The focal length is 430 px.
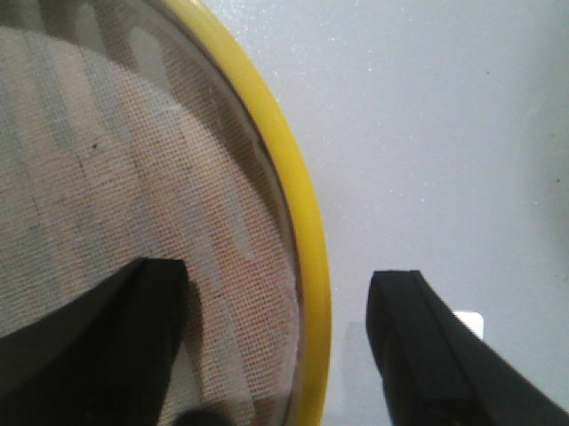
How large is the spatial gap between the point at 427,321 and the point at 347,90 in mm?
107

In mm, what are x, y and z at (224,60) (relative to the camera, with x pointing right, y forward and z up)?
(-16, 115, 35)

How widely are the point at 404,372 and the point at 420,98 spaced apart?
0.123 metres

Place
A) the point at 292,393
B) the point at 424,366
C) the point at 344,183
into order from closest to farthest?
the point at 424,366 → the point at 292,393 → the point at 344,183

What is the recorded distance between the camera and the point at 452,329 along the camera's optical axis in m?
0.087

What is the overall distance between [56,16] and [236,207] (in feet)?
0.253

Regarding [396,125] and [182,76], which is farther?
[396,125]

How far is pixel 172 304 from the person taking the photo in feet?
0.318

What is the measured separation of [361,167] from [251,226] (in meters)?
0.061

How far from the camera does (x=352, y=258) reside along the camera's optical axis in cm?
17.2

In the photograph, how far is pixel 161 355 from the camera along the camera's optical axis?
0.086 meters

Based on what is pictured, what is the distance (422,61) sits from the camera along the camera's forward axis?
17.6cm

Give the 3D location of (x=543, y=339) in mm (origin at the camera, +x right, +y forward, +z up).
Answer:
(105, 178, -59)

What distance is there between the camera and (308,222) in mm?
117

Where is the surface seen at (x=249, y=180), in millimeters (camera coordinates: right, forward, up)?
(-11, 132, 4)

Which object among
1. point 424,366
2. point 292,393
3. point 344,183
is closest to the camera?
point 424,366

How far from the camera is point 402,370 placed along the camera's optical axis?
3.24 inches

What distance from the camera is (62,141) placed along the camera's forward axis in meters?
0.134

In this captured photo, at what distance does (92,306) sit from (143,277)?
18mm

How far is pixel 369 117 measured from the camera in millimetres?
173

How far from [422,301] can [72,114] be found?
113mm

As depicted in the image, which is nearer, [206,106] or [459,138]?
[206,106]

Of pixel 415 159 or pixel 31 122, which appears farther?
pixel 415 159
